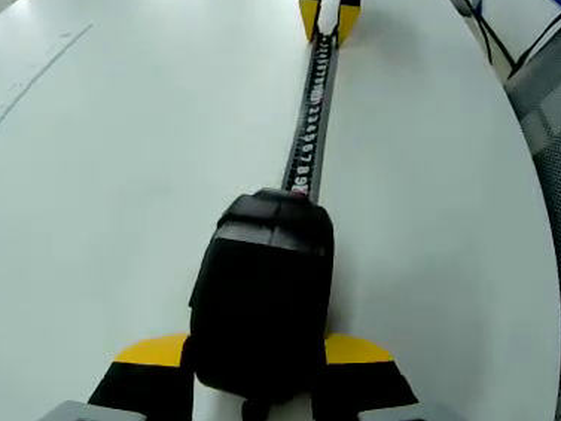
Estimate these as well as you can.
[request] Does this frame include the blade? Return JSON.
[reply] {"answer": true}
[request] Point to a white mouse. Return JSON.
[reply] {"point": null}
